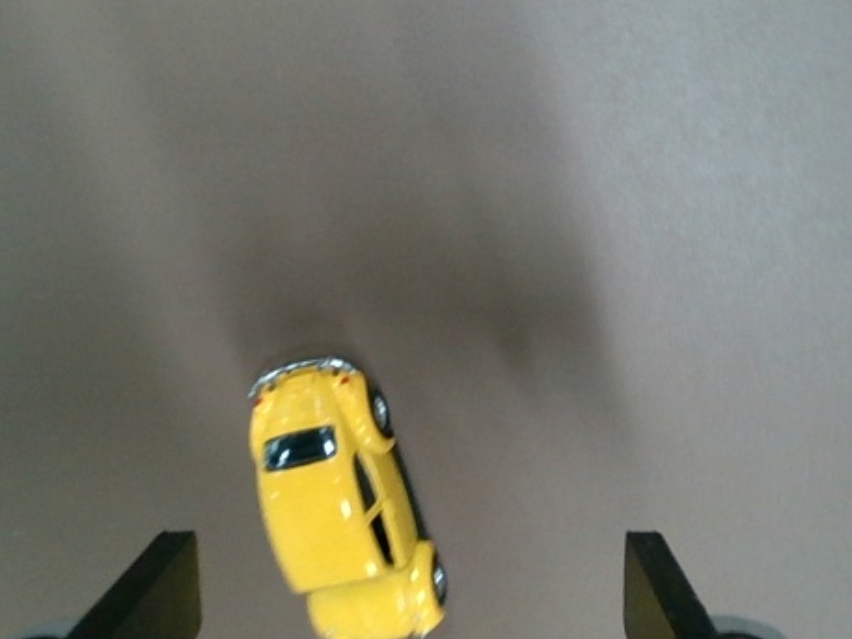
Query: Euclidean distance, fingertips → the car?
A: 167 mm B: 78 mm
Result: B
